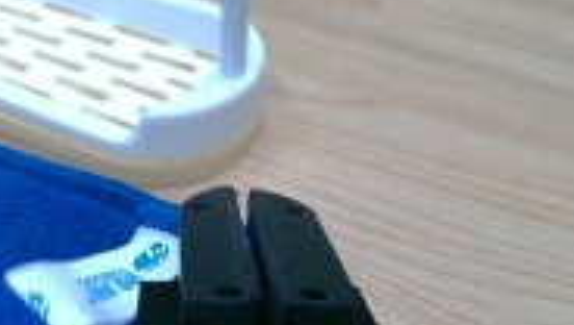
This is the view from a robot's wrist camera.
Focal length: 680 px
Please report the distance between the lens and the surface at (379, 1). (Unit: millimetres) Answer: roughly 288 millimetres
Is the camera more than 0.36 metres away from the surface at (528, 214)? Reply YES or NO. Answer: NO
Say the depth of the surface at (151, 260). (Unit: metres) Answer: roughly 0.171 metres
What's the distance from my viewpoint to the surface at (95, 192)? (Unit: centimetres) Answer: roughly 18.2 centimetres
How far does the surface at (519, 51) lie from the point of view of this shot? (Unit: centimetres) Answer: roughly 26.9 centimetres
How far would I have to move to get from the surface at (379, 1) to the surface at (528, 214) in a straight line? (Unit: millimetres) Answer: roughly 118 millimetres
